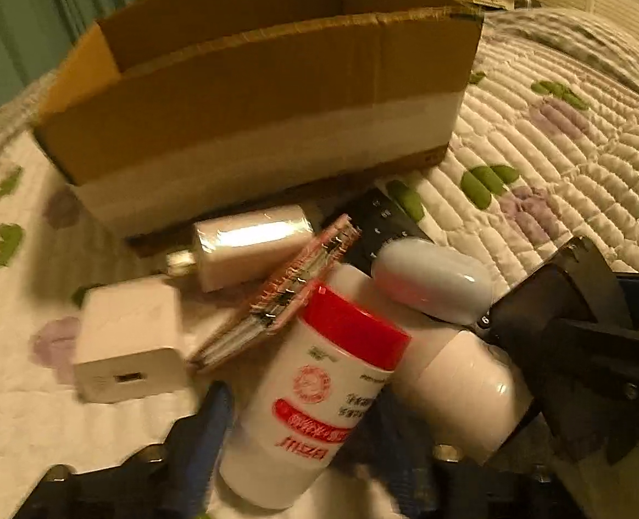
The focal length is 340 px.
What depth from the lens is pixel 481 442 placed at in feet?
0.283

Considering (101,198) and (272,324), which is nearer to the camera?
(272,324)

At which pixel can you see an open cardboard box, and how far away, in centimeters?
[267,93], 12.5 centimeters

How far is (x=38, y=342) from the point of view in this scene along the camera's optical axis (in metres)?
0.123

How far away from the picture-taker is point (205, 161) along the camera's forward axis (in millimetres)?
142

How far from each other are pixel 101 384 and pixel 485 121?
29.1 centimetres

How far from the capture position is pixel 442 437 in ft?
0.304

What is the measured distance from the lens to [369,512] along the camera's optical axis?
0.100m

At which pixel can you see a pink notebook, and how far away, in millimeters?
[278,296], 105 millimeters

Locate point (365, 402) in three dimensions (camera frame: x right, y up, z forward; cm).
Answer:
(1.4, -4.2, 9.4)

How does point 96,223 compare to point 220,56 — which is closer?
point 220,56

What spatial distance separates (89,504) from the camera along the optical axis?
5.0cm

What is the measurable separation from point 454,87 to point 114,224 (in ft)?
0.631

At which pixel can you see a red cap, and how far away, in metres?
(354, 328), 0.091 metres

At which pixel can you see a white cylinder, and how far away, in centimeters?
[465, 395], 9.1 centimeters

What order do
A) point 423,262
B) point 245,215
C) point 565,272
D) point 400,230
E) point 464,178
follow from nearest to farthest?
1. point 565,272
2. point 423,262
3. point 245,215
4. point 400,230
5. point 464,178

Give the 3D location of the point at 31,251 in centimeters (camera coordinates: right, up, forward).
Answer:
(-18.6, 1.3, 16.1)

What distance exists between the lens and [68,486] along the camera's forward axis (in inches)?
1.99

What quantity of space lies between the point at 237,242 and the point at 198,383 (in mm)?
64

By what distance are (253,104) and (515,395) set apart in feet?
0.473

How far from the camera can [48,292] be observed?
148mm
